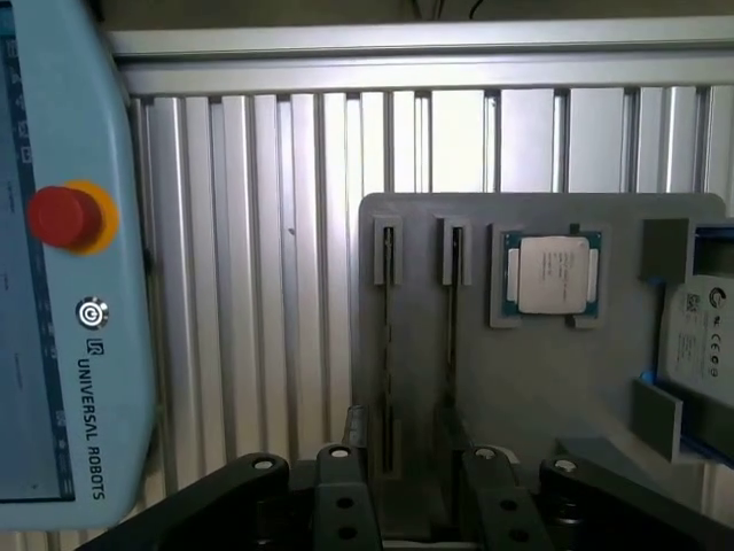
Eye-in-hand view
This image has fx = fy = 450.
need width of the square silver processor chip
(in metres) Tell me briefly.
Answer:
Somewhere near 0.044 meters.
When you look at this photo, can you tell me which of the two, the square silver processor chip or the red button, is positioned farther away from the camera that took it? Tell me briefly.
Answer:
It would be the square silver processor chip.
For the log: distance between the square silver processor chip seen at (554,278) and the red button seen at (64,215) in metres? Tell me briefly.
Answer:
I get 0.248 meters.
